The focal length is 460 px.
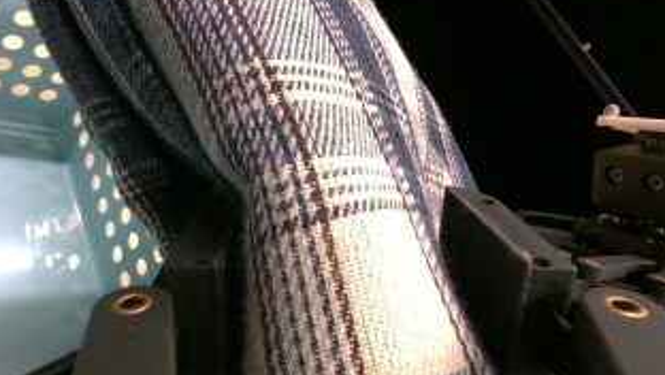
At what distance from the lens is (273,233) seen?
0.211 ft

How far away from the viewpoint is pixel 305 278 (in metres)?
0.06

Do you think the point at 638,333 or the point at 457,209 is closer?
the point at 638,333

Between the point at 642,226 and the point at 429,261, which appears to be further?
the point at 642,226

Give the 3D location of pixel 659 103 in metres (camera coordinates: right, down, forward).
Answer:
(0.803, -0.207, 1.177)

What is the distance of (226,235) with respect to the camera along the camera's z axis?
0.245 feet

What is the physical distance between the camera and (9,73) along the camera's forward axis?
0.783ft

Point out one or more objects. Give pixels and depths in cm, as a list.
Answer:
- plaid cloth [335,214]: 6.4 cm

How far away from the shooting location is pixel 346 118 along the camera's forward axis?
0.231 ft

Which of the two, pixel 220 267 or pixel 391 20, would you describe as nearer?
pixel 220 267

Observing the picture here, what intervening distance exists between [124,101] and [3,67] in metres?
0.20

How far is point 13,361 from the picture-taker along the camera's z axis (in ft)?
0.66

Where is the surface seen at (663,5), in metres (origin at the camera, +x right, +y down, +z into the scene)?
(0.808, -0.446, 1.174)

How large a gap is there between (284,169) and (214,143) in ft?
0.04

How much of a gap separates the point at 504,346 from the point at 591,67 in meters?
1.37

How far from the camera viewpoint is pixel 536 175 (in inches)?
52.97

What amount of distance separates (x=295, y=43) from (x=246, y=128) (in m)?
0.02

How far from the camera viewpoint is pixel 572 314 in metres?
0.07
